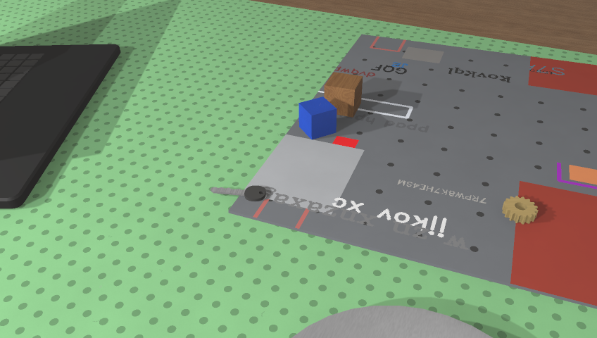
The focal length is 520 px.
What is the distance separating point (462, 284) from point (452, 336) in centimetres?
6.0

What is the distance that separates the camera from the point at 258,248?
401mm

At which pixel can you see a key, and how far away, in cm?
(248,193), 44.7 cm

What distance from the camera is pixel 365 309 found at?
333 millimetres

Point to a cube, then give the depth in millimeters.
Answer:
(317, 117), 506 millimeters

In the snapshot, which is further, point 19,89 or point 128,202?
point 19,89

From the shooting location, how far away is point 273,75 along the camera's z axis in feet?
2.096

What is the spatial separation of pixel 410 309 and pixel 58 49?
578mm

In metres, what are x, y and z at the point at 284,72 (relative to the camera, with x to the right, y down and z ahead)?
(-0.017, -0.120, 0.646)

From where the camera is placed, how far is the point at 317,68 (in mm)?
652

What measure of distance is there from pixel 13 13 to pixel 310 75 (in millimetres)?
528

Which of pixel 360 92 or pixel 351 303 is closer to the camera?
pixel 351 303

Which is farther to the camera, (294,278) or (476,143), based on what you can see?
(476,143)

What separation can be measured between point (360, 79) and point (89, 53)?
36.1 cm

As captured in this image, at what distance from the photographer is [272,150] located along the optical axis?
50.9 centimetres

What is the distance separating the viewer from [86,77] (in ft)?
2.021

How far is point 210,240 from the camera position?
0.410m

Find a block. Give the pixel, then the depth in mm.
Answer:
(344,93), 537 mm

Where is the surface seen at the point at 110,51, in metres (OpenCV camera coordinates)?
(-0.244, -0.152, 0.676)

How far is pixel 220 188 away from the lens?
45.4 centimetres

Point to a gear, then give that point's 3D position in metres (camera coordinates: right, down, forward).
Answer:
(519, 210), at (0.177, 0.033, 0.416)
